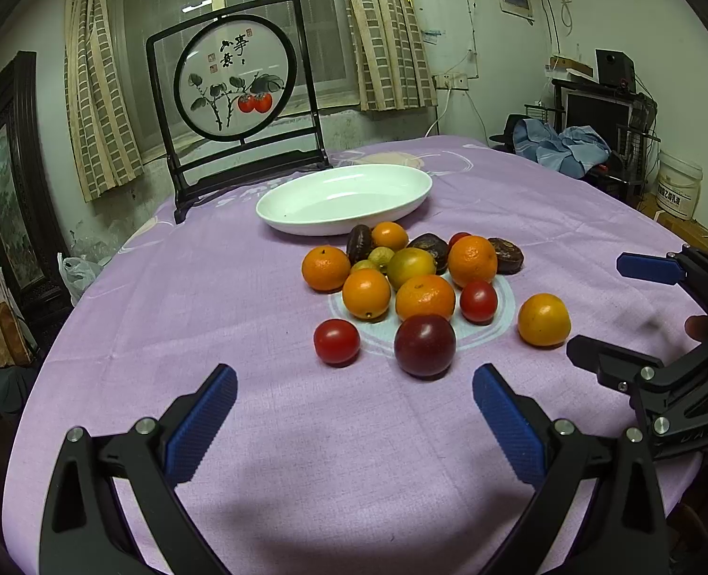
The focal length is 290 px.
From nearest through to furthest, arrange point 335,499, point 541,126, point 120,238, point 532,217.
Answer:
point 335,499
point 532,217
point 541,126
point 120,238

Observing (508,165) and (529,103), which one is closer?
(508,165)

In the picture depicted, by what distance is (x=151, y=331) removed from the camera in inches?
9.42

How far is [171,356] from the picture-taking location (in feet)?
0.692

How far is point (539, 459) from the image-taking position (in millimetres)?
54

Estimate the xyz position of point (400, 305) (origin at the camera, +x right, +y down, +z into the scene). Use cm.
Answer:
(3.2, 1.2, 19.7)

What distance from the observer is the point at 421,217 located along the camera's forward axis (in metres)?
0.359

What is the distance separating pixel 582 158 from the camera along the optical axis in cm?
77.6

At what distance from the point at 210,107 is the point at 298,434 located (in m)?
0.654

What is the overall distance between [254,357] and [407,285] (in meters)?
0.124

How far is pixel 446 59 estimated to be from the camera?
3.334 ft

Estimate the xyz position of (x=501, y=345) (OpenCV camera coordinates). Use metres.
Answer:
(0.101, 0.040, 0.178)

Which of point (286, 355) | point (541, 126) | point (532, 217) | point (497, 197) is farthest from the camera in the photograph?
point (541, 126)

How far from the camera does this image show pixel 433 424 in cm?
14.3

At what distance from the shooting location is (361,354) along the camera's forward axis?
19.5cm

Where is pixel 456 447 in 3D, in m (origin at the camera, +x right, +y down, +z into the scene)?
(0.053, 0.083, 0.128)

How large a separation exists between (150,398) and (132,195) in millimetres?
1293

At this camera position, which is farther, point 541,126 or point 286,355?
point 541,126

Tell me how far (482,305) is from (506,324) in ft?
0.091

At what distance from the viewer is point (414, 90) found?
37.82 inches

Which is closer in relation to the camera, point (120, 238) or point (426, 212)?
point (426, 212)

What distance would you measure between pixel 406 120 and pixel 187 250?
116.4cm

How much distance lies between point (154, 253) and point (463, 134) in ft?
4.662
